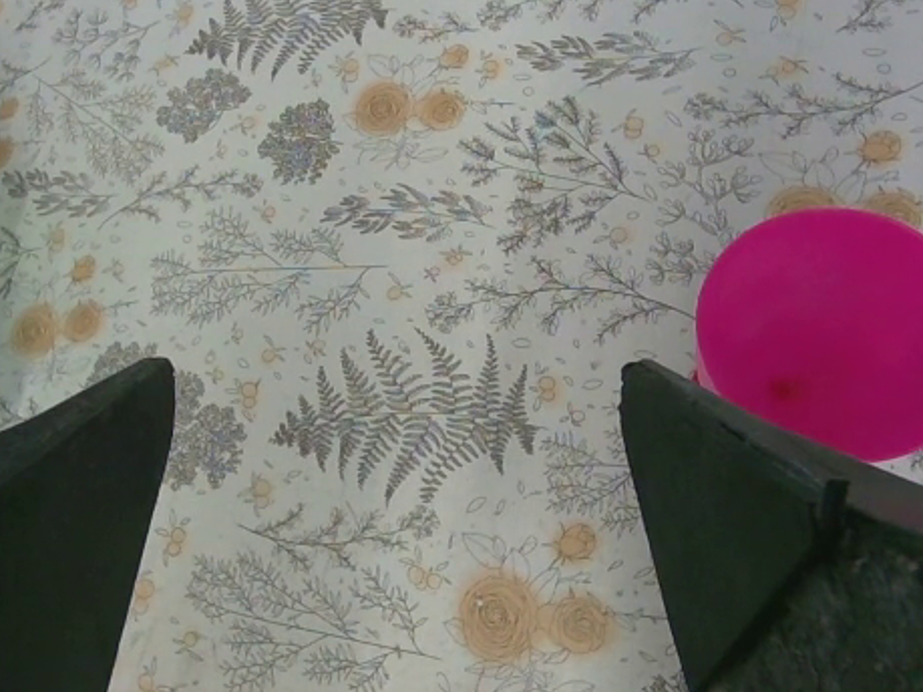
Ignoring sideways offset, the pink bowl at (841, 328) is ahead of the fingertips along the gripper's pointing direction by 0.068 m.
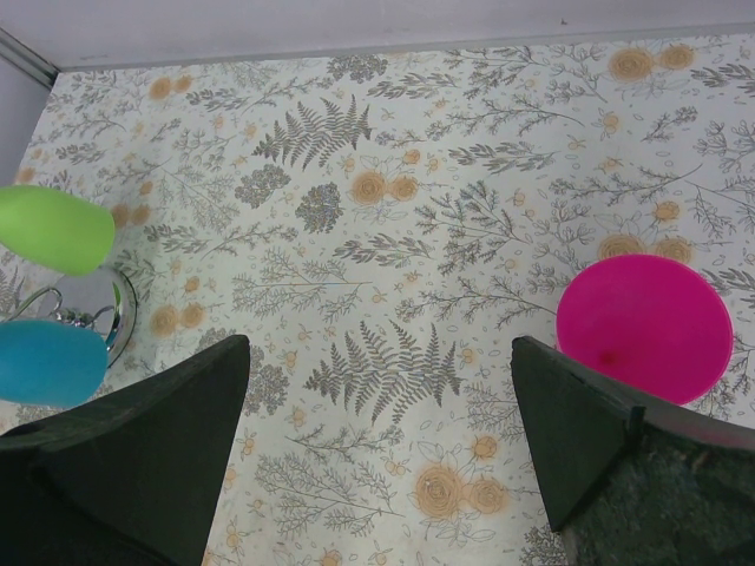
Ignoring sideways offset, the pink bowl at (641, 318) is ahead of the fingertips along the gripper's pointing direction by 0.064 m.
